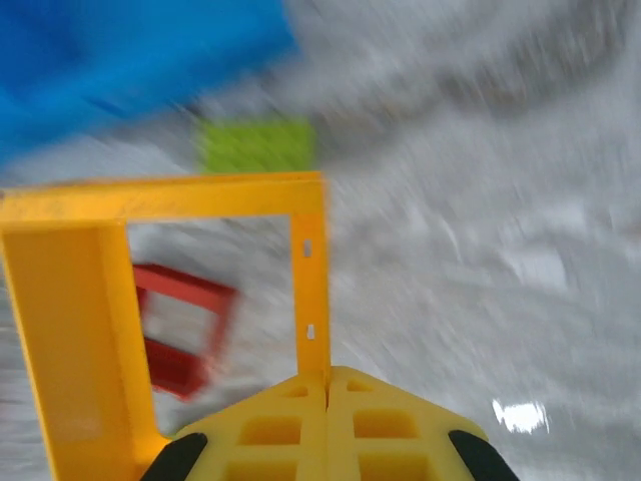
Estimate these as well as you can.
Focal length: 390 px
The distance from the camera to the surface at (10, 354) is two hundred fifty-six millimetres.
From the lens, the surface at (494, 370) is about two hundred ten millimetres away.
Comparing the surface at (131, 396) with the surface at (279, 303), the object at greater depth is the surface at (279, 303).
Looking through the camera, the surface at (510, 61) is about two hundred seventeen millimetres away.
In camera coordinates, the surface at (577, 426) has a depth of two hundred three millimetres.
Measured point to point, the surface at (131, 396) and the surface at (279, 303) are one hundred twenty-seven millimetres apart.
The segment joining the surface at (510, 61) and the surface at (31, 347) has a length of two hundred forty-seven millimetres.
